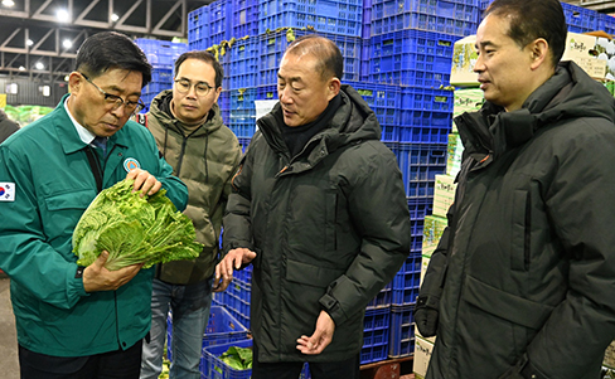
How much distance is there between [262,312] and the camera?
2.21 m

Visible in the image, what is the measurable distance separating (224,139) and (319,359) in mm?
1372

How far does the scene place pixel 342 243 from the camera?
7.02ft

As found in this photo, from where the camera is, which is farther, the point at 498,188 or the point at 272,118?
the point at 272,118

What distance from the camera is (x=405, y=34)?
384 centimetres

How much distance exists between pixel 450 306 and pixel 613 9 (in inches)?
241

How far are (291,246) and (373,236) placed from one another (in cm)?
33

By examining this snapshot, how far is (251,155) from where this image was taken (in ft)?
8.14

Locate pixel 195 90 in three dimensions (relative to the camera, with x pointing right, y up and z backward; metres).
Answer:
(-0.58, 0.52, -2.80)

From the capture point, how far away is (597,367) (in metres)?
1.58

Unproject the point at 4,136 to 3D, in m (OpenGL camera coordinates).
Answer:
(-3.22, 0.56, -5.79)

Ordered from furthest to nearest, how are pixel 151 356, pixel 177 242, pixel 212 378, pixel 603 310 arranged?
pixel 212 378 > pixel 151 356 > pixel 177 242 > pixel 603 310

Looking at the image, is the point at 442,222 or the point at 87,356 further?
the point at 442,222

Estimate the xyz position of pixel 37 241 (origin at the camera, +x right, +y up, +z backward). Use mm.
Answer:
(-878, -168, -1757)

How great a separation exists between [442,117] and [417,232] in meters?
0.89

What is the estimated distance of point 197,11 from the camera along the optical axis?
16.1 ft

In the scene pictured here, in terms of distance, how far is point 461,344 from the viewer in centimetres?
170

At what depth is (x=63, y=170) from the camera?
1.84 metres

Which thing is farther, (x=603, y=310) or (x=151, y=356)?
(x=151, y=356)

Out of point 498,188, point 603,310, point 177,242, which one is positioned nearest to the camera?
point 603,310

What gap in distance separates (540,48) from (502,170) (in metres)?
0.39

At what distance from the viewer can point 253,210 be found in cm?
231

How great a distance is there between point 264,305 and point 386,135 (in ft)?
6.45
